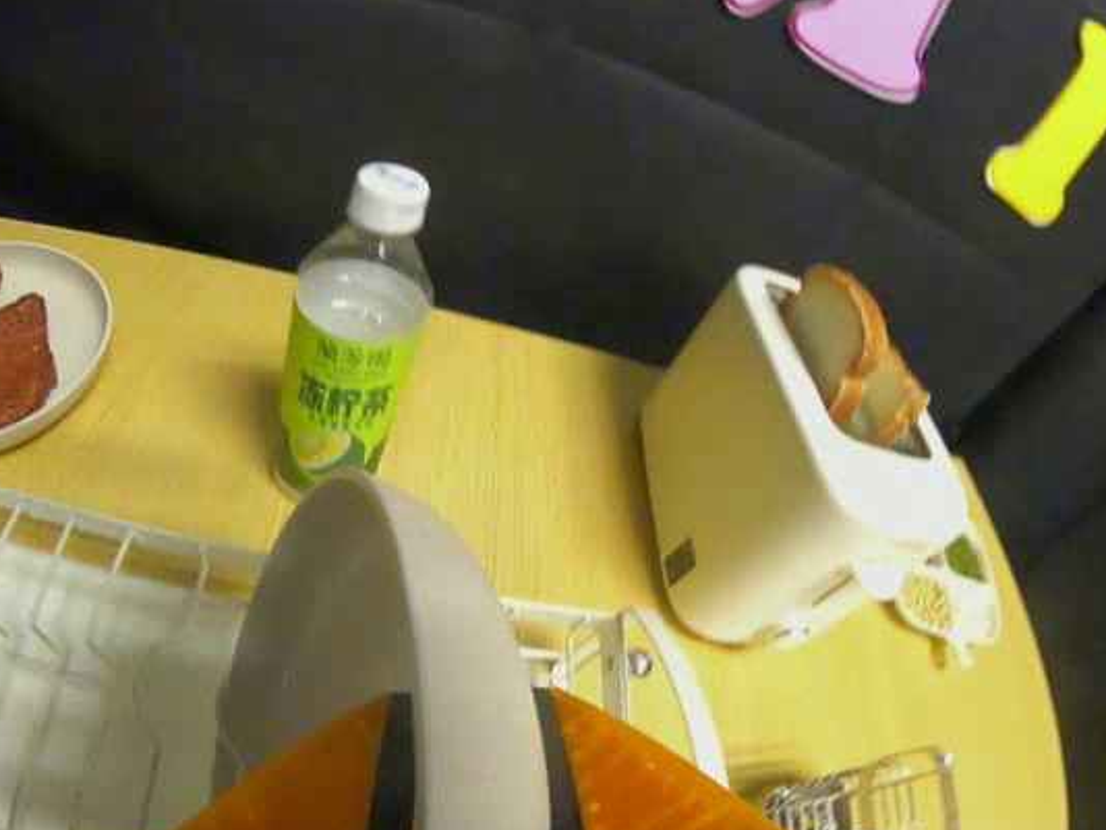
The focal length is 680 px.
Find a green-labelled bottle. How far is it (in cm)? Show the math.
Position in the image: (355, 334)
Opposite edges: (290, 320), (421, 340)
Span in pixels = sqrt((421 - 290)^2 + (340 - 320)^2) = 133 px
Actual span ≈ 5.4 cm
Distance = focal length * actual span / span in pixels = 680 * 5.4 / 133 = 27.6 cm
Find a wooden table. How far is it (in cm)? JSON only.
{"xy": [527, 435], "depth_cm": 44.2}
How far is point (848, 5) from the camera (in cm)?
36.3
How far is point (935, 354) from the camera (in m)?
0.696
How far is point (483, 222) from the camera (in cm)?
52.7
